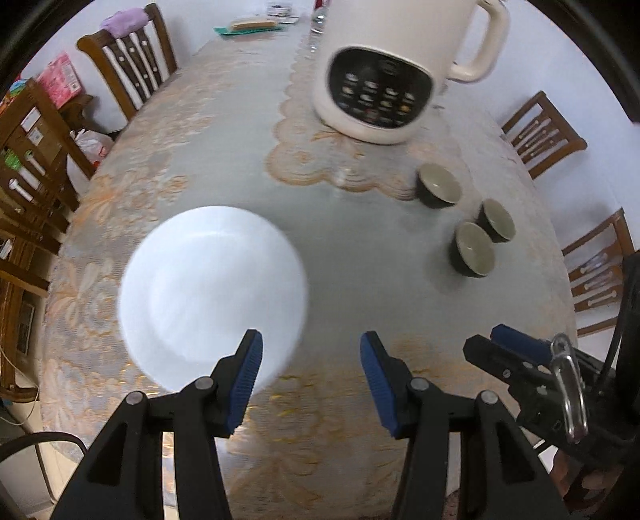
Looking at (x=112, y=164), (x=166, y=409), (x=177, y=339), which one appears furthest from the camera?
(x=112, y=164)

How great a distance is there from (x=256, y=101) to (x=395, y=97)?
207mm

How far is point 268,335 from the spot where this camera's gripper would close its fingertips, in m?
0.047

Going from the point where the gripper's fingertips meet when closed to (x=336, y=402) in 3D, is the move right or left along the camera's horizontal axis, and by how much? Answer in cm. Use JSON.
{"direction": "right", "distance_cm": 2.1}

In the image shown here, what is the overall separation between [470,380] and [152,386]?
294mm

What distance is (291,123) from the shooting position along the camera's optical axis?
0.280 meters

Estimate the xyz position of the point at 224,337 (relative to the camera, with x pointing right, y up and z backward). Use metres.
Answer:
(-0.063, -0.047, -0.169)

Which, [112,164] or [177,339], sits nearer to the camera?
[177,339]

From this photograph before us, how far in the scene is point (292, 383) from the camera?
17.6cm

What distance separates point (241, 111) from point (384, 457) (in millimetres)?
435

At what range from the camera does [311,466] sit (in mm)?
152

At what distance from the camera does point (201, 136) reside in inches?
10.07

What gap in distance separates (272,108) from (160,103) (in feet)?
0.681

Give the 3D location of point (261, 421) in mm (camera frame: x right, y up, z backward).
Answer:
(-38, -115, -162)

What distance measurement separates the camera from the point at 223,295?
0.180m

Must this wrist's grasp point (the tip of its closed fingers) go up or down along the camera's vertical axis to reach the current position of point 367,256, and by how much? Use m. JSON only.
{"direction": "up", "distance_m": 0.050}

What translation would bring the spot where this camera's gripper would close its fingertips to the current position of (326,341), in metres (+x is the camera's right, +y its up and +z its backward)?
(0.013, -0.020, -0.060)

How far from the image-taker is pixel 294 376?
17.8 centimetres

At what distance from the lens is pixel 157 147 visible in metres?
0.244

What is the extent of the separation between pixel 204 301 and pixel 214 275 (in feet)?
0.073

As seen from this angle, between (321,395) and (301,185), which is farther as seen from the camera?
(301,185)

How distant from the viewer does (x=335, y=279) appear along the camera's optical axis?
21.1cm

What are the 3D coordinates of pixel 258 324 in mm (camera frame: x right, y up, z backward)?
(-38, -37, -173)

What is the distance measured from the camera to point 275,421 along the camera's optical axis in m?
0.163

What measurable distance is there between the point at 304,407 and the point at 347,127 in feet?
0.977

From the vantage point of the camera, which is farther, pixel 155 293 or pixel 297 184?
pixel 297 184

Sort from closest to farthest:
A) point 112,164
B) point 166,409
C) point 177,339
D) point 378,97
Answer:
point 166,409, point 177,339, point 378,97, point 112,164
